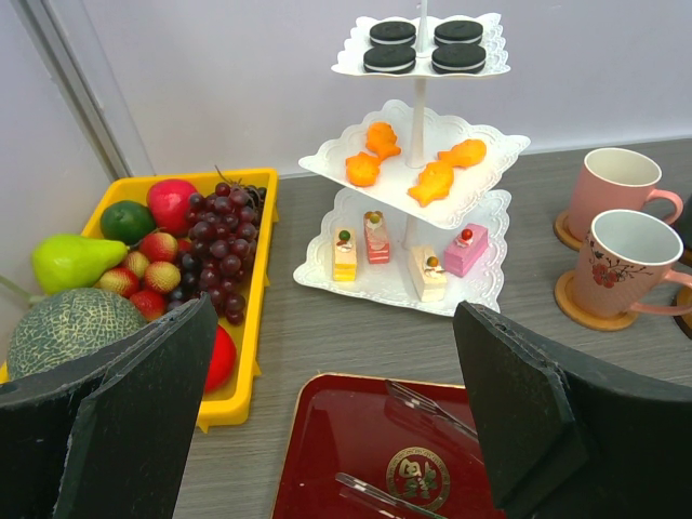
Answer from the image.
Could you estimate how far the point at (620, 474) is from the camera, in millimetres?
66 mm.
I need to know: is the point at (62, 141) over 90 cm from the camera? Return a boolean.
False
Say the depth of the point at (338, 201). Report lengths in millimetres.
632 mm.
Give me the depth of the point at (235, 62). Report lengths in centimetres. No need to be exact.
60 cm.
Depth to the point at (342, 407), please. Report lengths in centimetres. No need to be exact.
42 cm.
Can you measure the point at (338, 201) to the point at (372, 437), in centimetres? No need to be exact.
35 cm.
